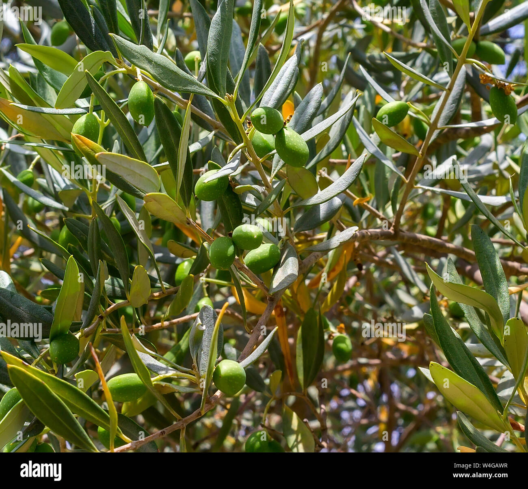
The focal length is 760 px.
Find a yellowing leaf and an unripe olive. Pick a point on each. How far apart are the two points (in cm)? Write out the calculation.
Yellowing leaf: pixel (465, 397), depth: about 33.1 cm
Unripe olive: pixel (141, 103), depth: about 34.1 cm
Offset in the image plane: about 19.3 cm
Depth offset = 34.1 - 33.1 = 1.0 cm
Distance = sqrt(offset in the image plane^2 + depth offset^2) = sqrt(19.3^2 + 1.0^2) = 19.3 cm
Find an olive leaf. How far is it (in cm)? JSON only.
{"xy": [460, 355], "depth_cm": 34.3}
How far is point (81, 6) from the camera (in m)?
0.364
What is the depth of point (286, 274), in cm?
34.8
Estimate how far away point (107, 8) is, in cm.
36.4
